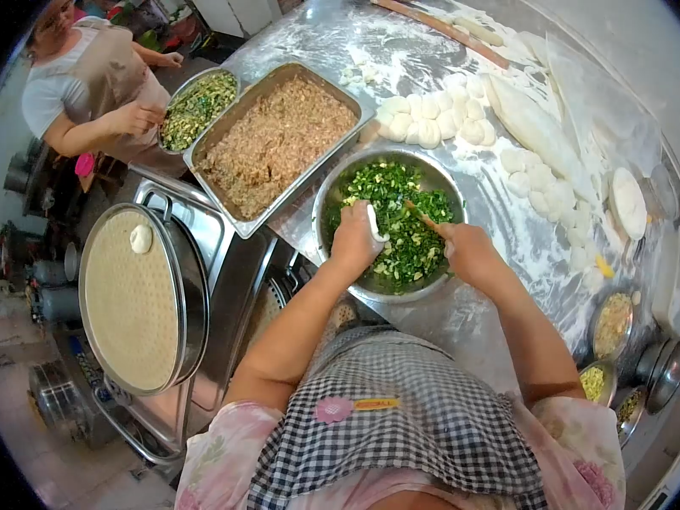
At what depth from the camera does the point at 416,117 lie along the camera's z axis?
46.9 cm

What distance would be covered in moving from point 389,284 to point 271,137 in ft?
1.183

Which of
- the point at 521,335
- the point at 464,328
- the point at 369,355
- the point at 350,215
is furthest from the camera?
the point at 464,328

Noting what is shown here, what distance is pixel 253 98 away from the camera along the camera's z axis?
470mm

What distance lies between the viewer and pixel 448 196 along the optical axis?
0.433 meters

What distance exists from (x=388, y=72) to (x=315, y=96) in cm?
19.8

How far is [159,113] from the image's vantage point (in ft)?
1.469

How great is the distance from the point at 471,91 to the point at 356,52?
1.000ft

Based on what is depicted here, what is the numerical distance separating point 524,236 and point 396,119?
1.195 feet

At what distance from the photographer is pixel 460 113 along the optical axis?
460mm

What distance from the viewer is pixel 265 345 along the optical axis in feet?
0.982

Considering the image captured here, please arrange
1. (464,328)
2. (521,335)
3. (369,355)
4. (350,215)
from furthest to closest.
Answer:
(464,328) → (350,215) → (369,355) → (521,335)

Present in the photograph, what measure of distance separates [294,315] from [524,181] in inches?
20.53

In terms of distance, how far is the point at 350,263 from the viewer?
1.233 feet

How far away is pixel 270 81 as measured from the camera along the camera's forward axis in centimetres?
46.2

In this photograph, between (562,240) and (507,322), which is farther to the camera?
(562,240)

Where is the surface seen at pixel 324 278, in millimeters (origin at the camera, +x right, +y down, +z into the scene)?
(-21, 32, 359)

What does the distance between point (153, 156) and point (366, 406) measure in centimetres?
98.2

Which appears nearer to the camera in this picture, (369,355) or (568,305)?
(369,355)

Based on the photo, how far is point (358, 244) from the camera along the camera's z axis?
0.386 meters

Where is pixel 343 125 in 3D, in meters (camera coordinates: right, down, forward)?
(0.004, -0.241, 0.445)

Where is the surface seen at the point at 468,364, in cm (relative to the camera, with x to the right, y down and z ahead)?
(25.7, 22.2, 45.0)
